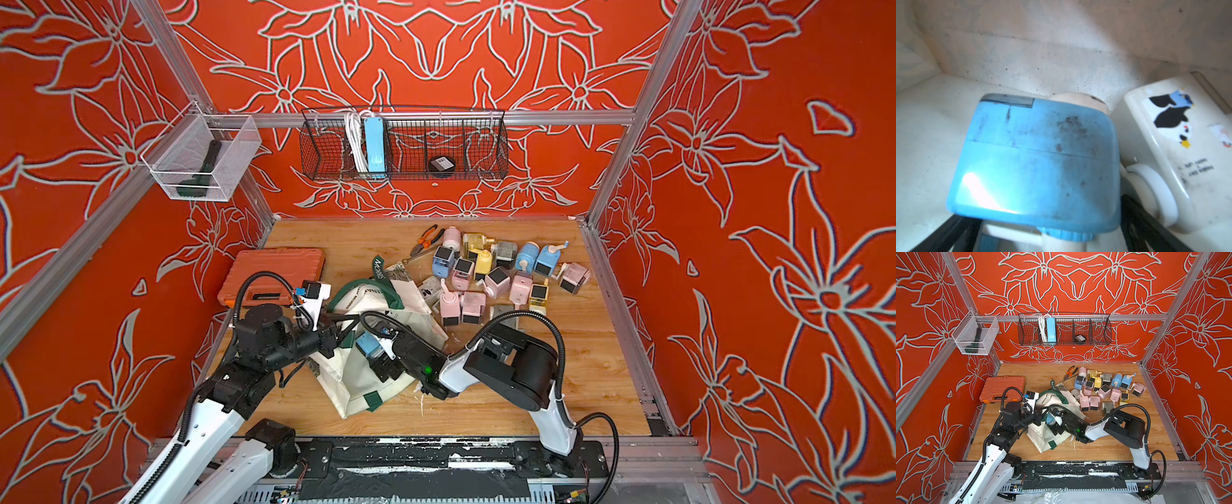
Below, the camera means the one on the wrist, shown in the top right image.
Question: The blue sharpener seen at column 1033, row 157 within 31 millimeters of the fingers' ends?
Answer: No.

